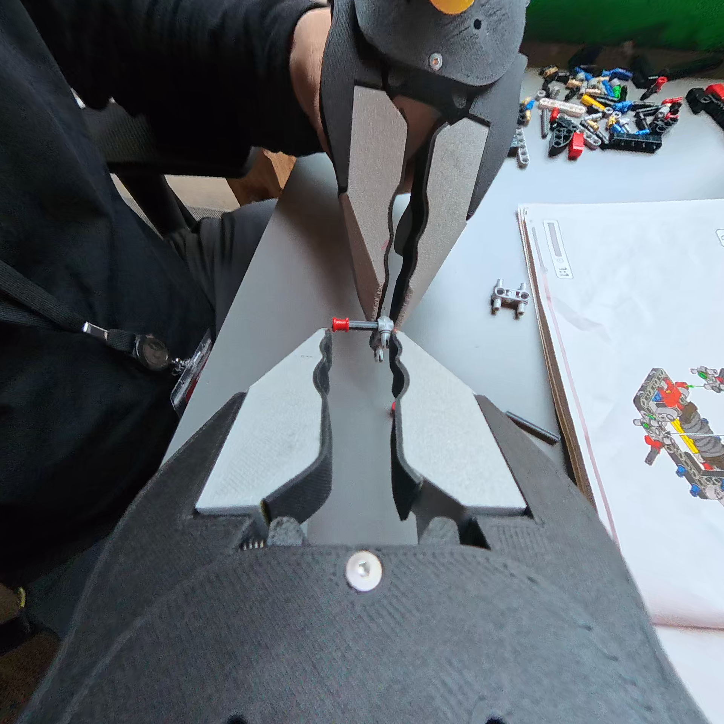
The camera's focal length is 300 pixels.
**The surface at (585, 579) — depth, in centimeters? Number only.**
5.3

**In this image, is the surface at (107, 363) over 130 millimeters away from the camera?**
yes

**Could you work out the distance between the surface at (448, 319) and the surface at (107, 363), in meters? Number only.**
0.254

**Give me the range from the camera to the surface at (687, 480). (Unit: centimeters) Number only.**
16.0

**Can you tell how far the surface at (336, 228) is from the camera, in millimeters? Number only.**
252

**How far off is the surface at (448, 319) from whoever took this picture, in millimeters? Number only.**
215

